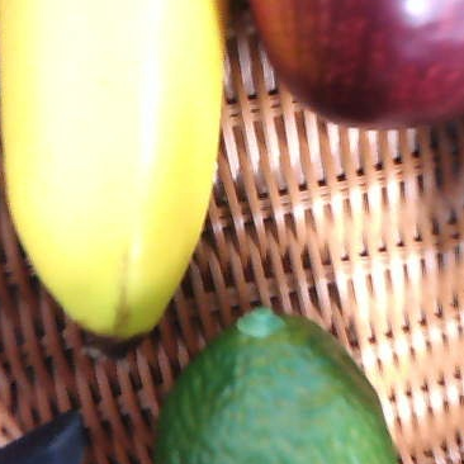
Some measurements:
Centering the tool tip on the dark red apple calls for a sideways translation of 18 millimetres right.
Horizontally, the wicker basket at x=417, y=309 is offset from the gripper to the right.
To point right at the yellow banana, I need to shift 35 millimetres left and 58 millimetres up.
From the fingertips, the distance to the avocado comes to 15 millimetres.
